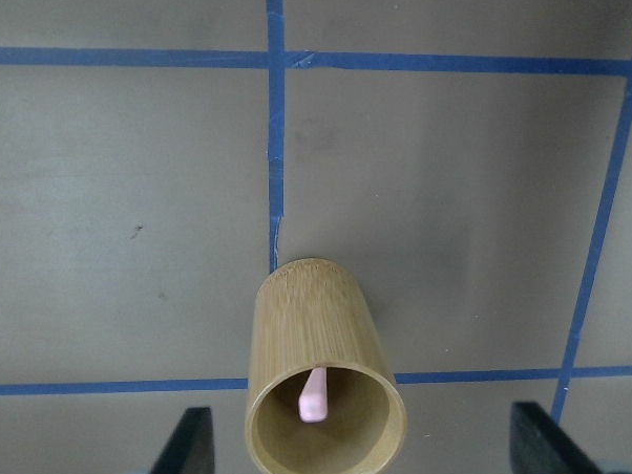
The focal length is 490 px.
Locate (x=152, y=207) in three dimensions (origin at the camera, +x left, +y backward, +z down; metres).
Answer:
(0.109, -0.329, -0.020)

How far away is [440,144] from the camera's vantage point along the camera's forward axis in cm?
32.6

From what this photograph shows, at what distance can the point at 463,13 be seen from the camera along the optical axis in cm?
29.8

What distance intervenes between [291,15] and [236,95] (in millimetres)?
58

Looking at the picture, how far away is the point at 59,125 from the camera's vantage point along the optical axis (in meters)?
0.31

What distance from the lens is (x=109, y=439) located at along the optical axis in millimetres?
394

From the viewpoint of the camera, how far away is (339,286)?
31.5cm

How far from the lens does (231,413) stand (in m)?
0.39

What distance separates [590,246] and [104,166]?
34.8 centimetres

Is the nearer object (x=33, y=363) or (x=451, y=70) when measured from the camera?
(x=451, y=70)

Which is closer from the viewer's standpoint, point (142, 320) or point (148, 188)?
point (148, 188)

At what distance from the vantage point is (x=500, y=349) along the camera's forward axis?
0.39 meters

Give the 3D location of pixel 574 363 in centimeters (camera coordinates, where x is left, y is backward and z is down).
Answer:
(-21.2, -39.7, 10.4)

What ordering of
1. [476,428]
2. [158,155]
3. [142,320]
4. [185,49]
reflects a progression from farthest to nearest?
[476,428] → [142,320] → [158,155] → [185,49]

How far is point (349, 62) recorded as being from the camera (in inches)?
11.97

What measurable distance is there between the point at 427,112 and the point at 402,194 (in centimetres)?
5.7

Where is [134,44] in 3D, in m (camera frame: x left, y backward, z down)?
(0.108, -0.293, -0.115)

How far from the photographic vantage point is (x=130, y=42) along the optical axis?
29.3cm

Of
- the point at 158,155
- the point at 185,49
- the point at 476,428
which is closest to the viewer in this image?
the point at 185,49

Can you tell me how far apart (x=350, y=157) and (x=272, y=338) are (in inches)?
5.15

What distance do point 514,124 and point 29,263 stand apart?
34.3 centimetres

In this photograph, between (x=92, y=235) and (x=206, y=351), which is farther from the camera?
(x=206, y=351)

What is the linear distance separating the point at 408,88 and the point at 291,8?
8.7 centimetres
